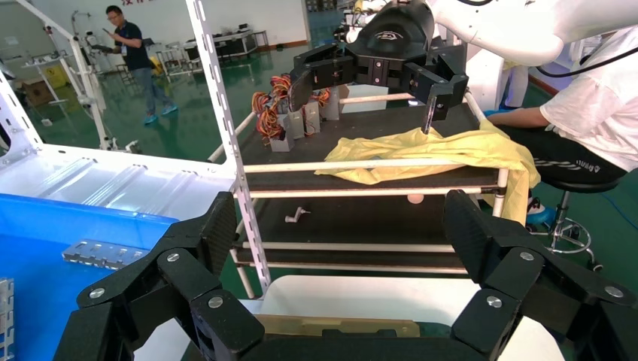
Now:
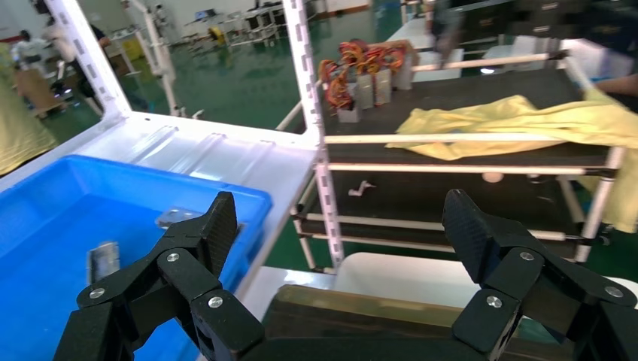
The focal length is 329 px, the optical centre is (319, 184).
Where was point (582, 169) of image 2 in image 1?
[480, 188]
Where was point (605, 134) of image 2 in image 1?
[492, 158]
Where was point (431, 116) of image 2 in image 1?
[355, 145]
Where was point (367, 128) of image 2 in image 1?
[298, 156]
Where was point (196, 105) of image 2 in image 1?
[130, 136]
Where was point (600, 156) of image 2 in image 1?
[492, 177]
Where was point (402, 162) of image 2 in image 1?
[329, 187]
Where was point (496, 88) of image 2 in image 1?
[411, 119]
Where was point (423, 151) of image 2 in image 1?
[348, 177]
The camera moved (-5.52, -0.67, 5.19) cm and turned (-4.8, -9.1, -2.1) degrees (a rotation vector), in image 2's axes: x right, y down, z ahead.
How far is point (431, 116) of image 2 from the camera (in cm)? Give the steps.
Match in image 1: (355, 145)
Lens distortion: small
Corrected for the turn = (355, 145) rotated by (4.8, 9.1, 2.1) degrees = (412, 117)
Parallax in x = 412 − 431 = -19 px
Pixels from centre = 412 − 319 = 93 px
Depth = (focal length × move right − pixels from centre × move ahead) ÷ parallax = (329 × (-5.52) − 93 × 5.19) ÷ (-19) = (-1816.08 − 482.67) ÷ (-19) = -2298.75 ÷ (-19) = 121.0 cm
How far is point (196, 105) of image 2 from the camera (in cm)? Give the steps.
Match in image 1: (130, 136)
Lens distortion: small
Corrected for the turn = (130, 136) rotated by (4.8, 9.1, 2.1) degrees = (194, 106)
Parallax in x = 194 − 196 = -2 px, too small to triangulate
Depth ≈ 411.4 cm
